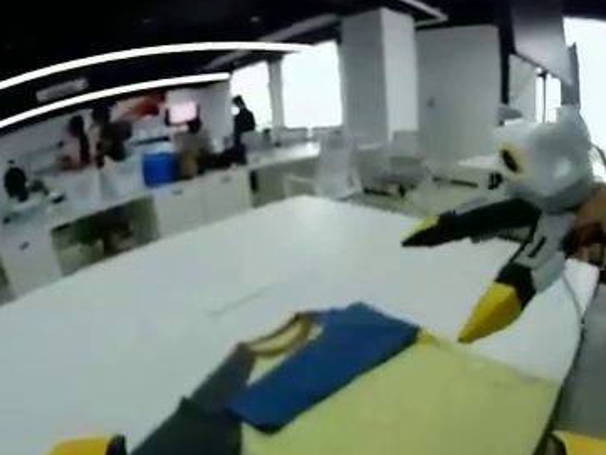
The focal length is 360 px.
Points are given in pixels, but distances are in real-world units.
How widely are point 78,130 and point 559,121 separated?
411.8 cm

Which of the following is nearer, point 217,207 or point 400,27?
point 217,207

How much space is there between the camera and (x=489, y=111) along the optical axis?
431.5cm

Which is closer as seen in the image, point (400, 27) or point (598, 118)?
point (598, 118)

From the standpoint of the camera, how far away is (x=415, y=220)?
1101mm

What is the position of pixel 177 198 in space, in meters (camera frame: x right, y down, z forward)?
(-0.902, -0.226, 2.455)

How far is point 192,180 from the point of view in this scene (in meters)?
2.508

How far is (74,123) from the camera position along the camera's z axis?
10.480ft

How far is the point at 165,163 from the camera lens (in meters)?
2.489

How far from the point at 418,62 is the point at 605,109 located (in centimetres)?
283.0

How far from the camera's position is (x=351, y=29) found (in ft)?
14.331

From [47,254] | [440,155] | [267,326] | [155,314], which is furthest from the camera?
[440,155]

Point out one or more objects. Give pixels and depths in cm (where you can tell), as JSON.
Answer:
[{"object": "blue sleeve", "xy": [328, 363], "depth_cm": 48.7}, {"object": "white table", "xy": [32, 381]}, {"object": "dark grey sleeve", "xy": [183, 449], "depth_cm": 35.3}]

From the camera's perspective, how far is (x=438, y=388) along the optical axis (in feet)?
1.351

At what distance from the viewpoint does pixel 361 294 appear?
0.680 meters

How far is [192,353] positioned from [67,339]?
324 mm

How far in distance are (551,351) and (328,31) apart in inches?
228.54

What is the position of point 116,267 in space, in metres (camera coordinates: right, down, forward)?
(-0.570, 0.101, 0.978)
